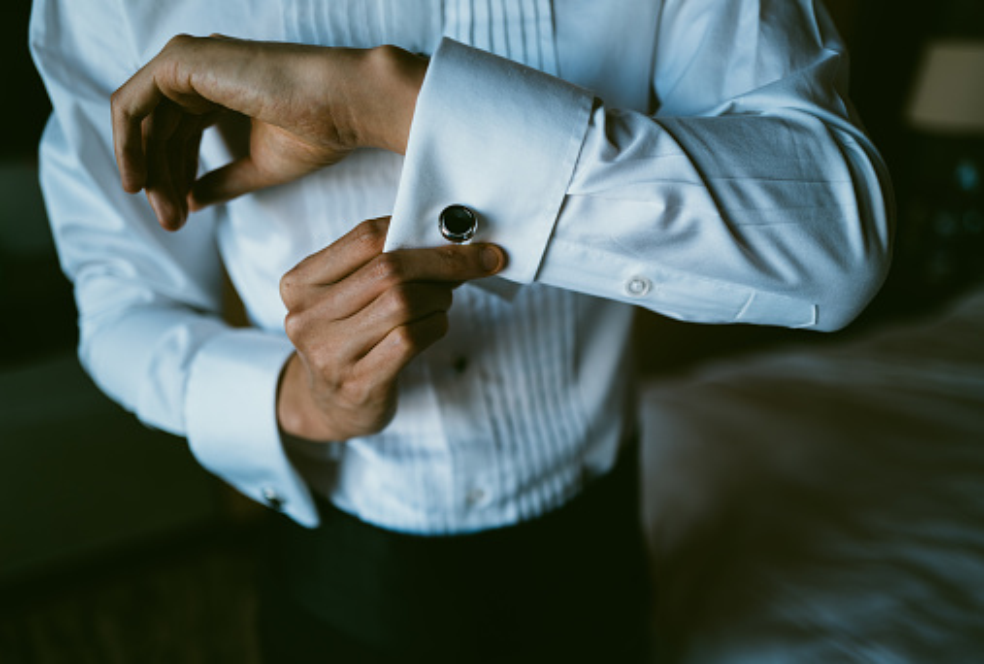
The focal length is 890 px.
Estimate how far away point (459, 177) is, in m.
0.50
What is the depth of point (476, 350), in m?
0.68
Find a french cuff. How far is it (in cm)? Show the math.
Pixel: (490, 154)
Edge pixels: (470, 239), (509, 61)
Size in pixels = sqrt((509 - 470)**2 + (239 - 61)**2) = 182 px
Actual size ~ 10.0 cm
Distance = focal length * actual size / size in pixels = 890 * 10.0 / 182 = 48.9 cm
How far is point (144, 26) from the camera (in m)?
0.62
